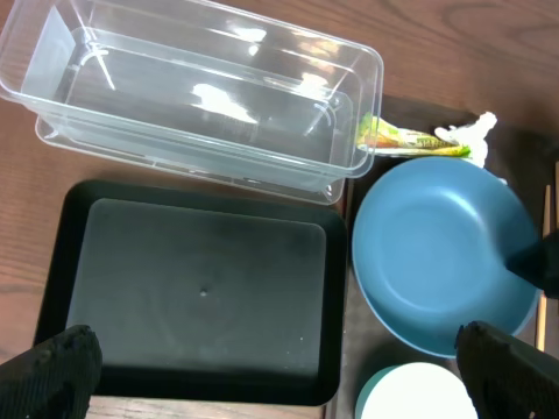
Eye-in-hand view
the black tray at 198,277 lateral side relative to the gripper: Left.
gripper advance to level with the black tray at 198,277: 243 mm.
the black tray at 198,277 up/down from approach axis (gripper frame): Down by 158 mm.
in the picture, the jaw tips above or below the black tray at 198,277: Below.
